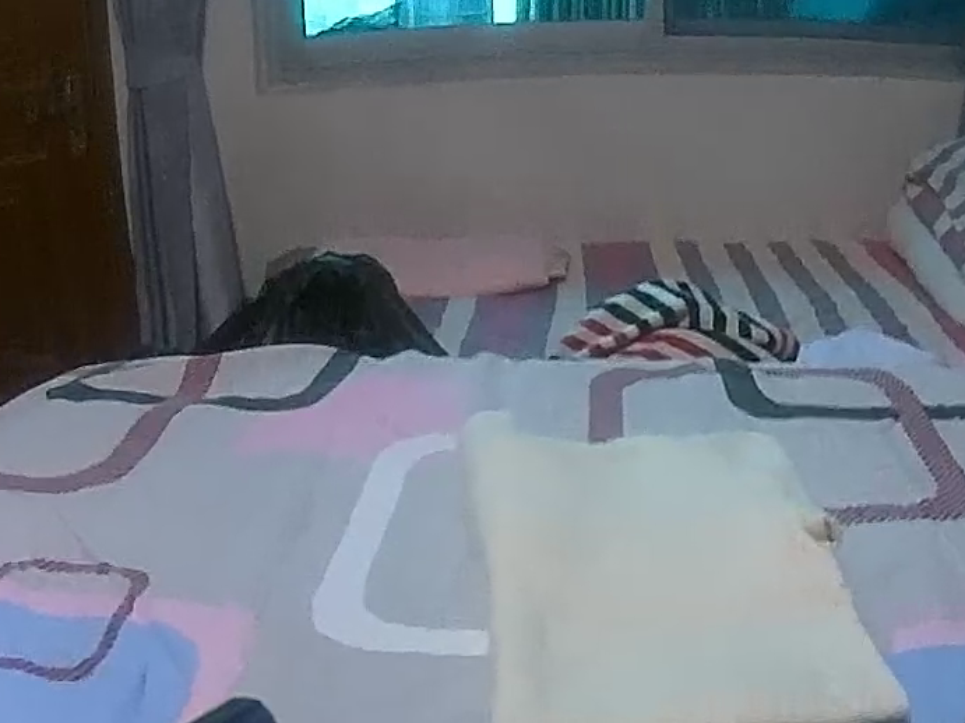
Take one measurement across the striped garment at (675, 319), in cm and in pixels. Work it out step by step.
Physical size ≈ 24.6 cm
Edges: (584, 316), (773, 324)
Size in the image = √((773 − 584)² + (324 − 316)²) = 189 px
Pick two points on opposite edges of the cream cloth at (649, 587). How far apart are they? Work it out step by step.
Physical size ≈ 17.2 cm
Edges: (487, 603), (842, 569)
Size in the image = √((842 − 487)² + (603 − 569)²) = 357 px
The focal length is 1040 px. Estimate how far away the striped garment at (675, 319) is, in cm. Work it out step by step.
Depth = focal length × physical size ÷ size in the image = 1040 × 24.6 ÷ 189 = 135.4 cm
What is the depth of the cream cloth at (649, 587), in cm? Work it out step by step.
Depth = focal length × physical size ÷ size in the image = 1040 × 17.2 ÷ 357 = 50.1 cm
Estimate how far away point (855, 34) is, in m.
2.11
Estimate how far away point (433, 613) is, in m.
0.51
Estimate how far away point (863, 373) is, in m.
0.82
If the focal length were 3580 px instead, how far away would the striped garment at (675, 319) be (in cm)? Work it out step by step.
Depth = focal length × physical size ÷ size in the image = 3580 × 24.6 ÷ 189 = 466.0 cm
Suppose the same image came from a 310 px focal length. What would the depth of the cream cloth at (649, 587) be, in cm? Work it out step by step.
Depth = focal length × physical size ÷ size in the image = 310 × 17.2 ÷ 357 = 14.9 cm
